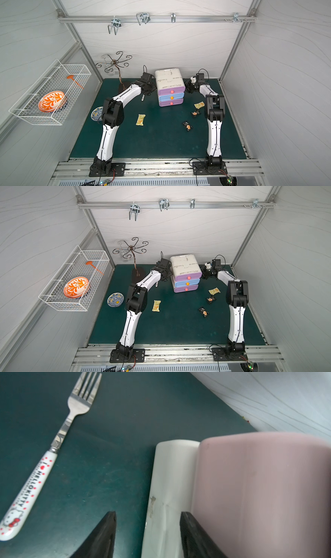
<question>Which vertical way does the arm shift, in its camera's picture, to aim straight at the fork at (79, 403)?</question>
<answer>up</answer>
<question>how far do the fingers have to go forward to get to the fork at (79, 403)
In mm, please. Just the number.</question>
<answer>100</answer>
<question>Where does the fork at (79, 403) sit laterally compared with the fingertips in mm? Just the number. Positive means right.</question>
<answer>-85</answer>
